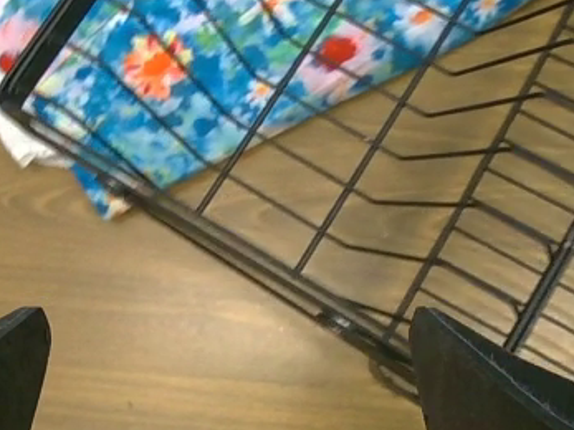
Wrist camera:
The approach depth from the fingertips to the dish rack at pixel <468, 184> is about 6.0in.
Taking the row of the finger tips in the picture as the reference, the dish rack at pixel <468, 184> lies above it.
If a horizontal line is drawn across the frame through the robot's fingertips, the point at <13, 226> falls above it.
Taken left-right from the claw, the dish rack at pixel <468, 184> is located 4.6in right.
